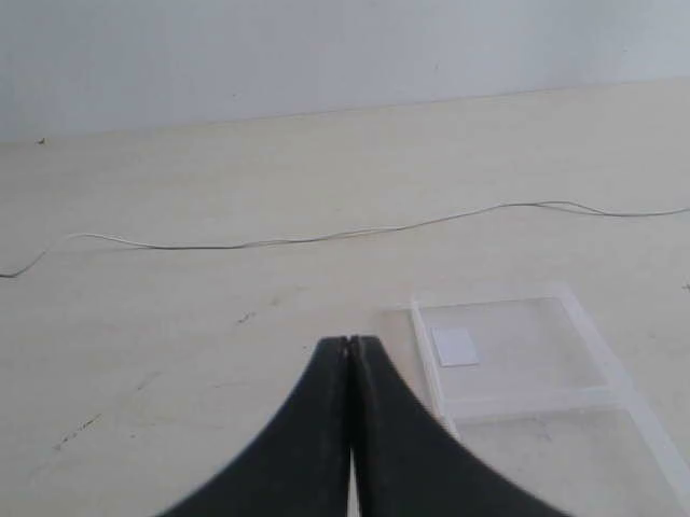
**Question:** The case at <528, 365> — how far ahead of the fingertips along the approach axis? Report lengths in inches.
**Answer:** Around 7.2 inches to go.

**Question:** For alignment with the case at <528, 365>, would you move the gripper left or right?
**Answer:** Right, as far as I can tell.

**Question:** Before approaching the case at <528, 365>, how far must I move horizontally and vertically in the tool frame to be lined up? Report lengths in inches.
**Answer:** Move the gripper 4.5 inches right and 4.8 inches down.

